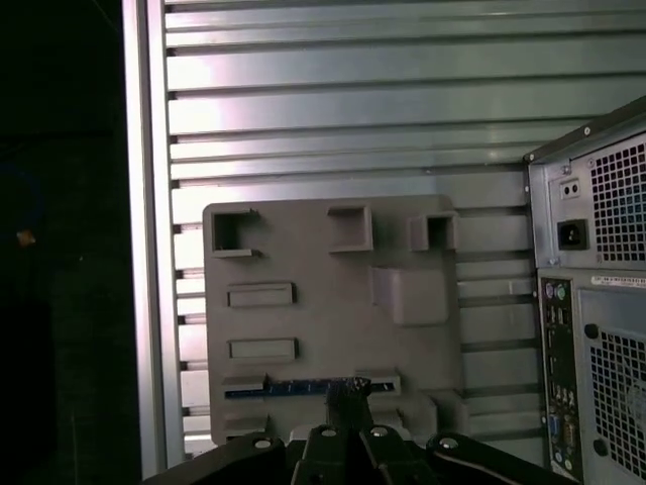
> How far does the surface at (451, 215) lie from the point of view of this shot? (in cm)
31.1 centimetres
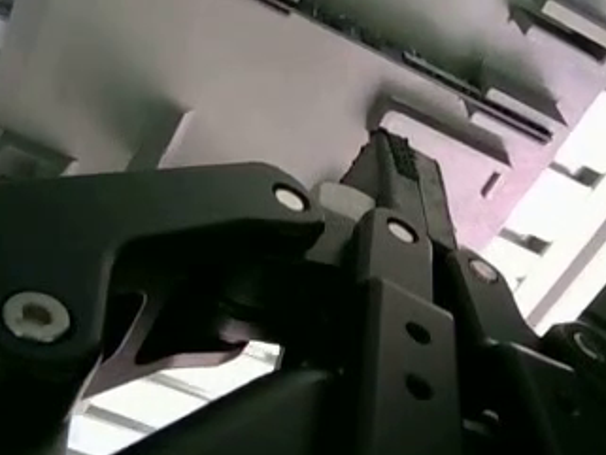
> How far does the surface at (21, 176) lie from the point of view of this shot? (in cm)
31.8 centimetres
